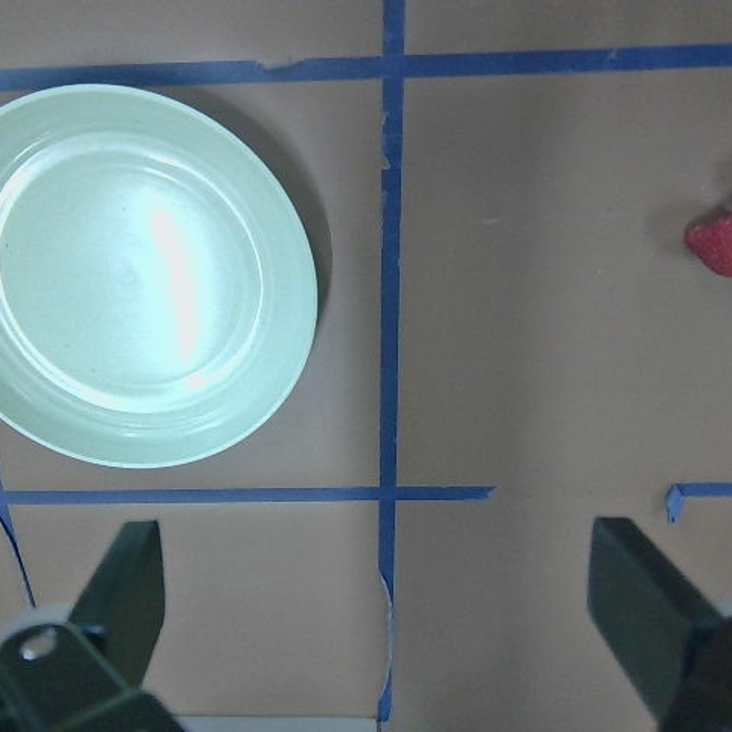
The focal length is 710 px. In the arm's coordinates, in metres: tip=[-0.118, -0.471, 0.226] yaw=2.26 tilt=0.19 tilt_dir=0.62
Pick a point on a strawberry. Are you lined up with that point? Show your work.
Strawberry: pixel (729, 243)
Where the gripper would land: (359, 267)
Offset right in the picture: about 0.173 m
Offset up in the picture: about 0.016 m
Picture right, in the arm's axes = (cos(yaw), sin(yaw)) = (cos(2.26), sin(2.26)) = (-0.636, 0.772)
Picture up, in the arm's axes = (-sin(yaw), cos(yaw)) = (-0.772, -0.636)
Move = offset right * picture right + offset up * picture up = 0.173 * (-0.636, 0.772) + 0.016 * (-0.772, -0.636) = (-0.122, 0.123) m
Goal = tip + move = (-0.118, -0.471) + (-0.122, 0.123) = (-0.240, -0.348) m
Distance to move = sqrt((-0.122)^2 + 0.123^2) = 0.173 m
Lined up (within 0.02 m)? 0.173 >= 0.02, so no
